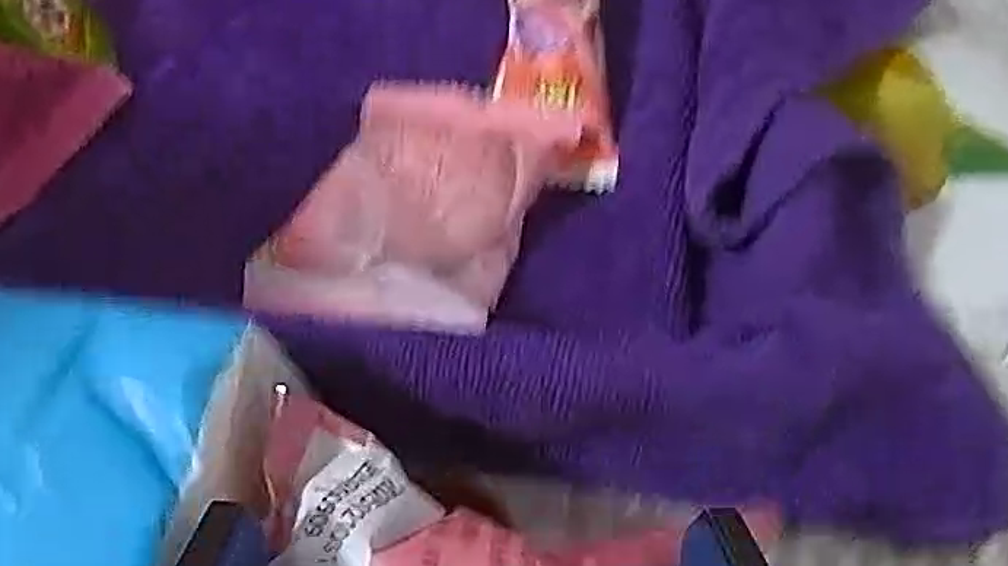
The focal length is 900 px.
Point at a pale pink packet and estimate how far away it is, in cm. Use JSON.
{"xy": [410, 228], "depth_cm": 18.2}
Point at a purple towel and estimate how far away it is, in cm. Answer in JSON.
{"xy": [718, 326], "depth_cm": 14.8}
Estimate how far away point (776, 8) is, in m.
0.201
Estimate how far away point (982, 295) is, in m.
0.178
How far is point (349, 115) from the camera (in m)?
0.236
